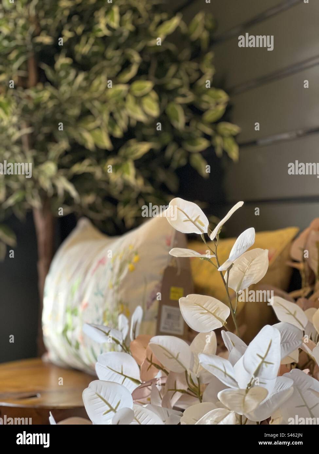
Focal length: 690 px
Hey, how wide's the floral cushion @ column 102, row 286?
around 0.43 m
